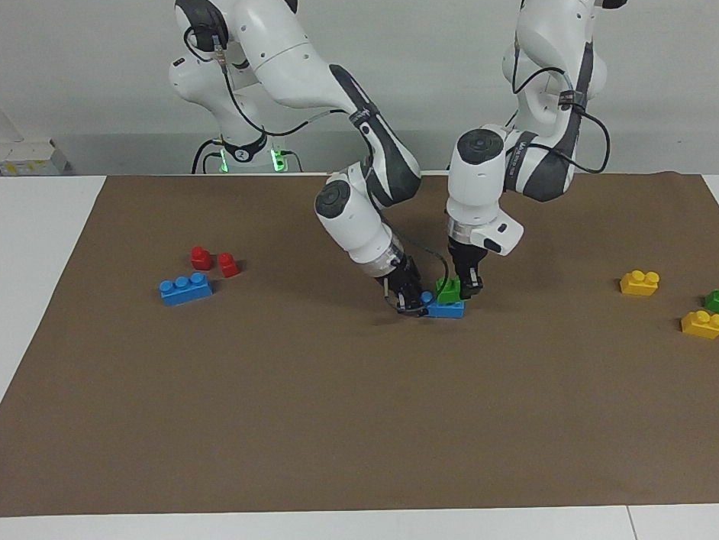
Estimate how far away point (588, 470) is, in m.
0.82
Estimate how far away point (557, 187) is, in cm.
73.8
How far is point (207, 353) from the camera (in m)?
0.94
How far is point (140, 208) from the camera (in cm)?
115.9
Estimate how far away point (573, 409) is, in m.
0.89
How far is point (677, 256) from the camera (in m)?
1.10
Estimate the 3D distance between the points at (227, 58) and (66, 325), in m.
0.65
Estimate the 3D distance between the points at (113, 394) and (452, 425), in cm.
64.2
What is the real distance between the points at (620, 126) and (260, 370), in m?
1.76
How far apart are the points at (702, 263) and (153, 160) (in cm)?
197.8
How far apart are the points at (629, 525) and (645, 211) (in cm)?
73.8
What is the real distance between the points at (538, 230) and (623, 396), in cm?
42.2
